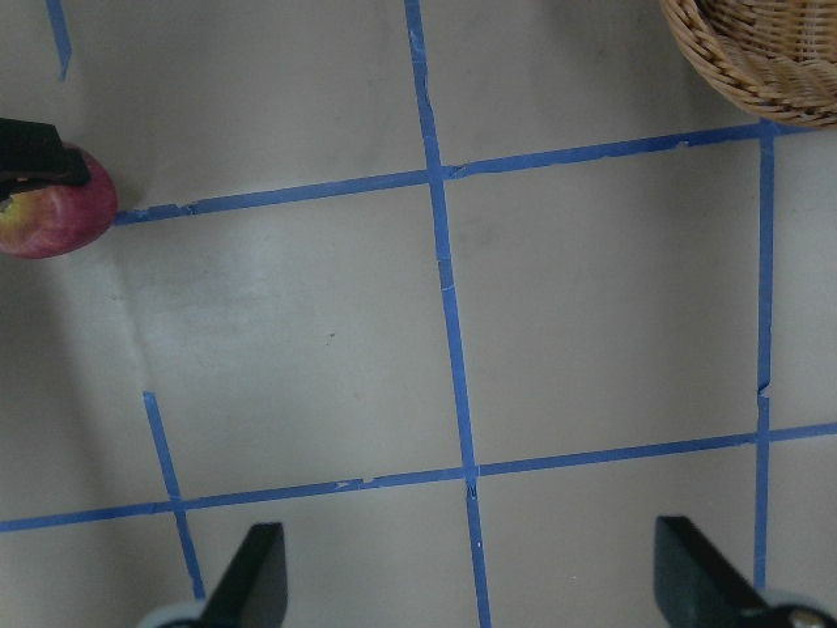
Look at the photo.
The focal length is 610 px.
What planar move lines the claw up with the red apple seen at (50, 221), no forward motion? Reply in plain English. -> The horizontal and vertical correction to target the red apple seen at (50, 221) is 24.7 centimetres to the left and 9.1 centimetres up.
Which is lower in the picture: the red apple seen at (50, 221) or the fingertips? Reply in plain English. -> The fingertips are lower in the picture.
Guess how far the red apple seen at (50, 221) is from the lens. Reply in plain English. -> Measured from the camera, the red apple seen at (50, 221) is 38.3 centimetres away.
